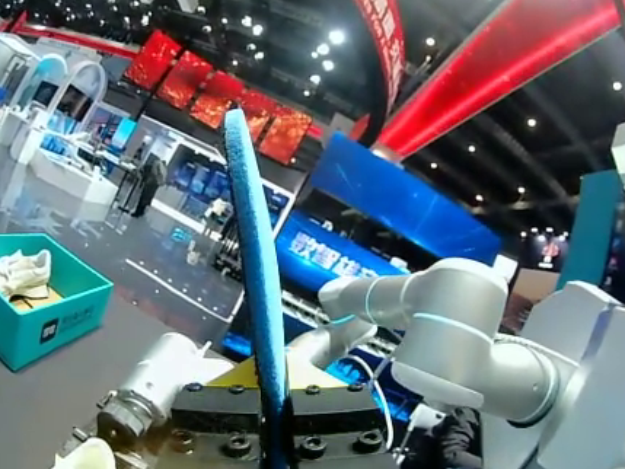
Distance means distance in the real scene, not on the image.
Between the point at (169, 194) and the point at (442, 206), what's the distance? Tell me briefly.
approx 5.75 metres
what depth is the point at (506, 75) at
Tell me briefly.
Approximately 3.18 metres.
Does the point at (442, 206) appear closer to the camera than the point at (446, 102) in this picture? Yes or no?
yes
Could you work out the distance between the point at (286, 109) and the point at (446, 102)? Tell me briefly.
Looks like 3.68 metres.
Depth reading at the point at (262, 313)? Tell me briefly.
0.09 metres, roughly.
